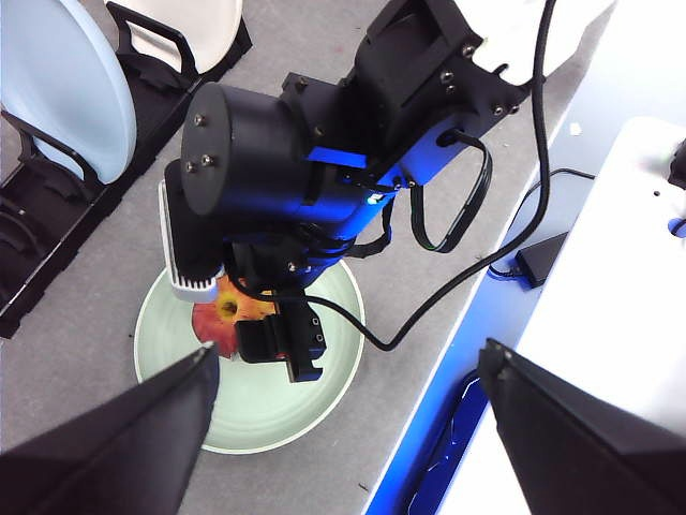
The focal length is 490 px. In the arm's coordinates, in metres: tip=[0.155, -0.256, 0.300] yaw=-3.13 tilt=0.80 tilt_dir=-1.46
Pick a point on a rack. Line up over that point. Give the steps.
Rack: pixel (43, 247)
Spot straight below the gripper: (390, 442)
Error right in the image ≈ -0.323 m
Error up in the image ≈ 0.178 m
Image right, in the arm's axes = (cos(yaw), sin(yaw)) = (cos(-3.13), sin(-3.13)) = (-1.000, -0.012)
Image up, in the arm's axes = (-sin(yaw), cos(yaw)) = (0.012, -1.000)
Move = error right · image right + error up · image up = -0.323 · (-1.000, -0.012) + 0.178 · (0.012, -1.000) = (0.325, -0.174) m
New position = tip + move = (0.155, -0.256) + (0.325, -0.174) = (0.480, -0.430) m
Distance to move = √(0.325² + (-0.174)²) = 0.369 m
Already lined up (within 0.02 m)? 0.369 ≥ 0.02, so no
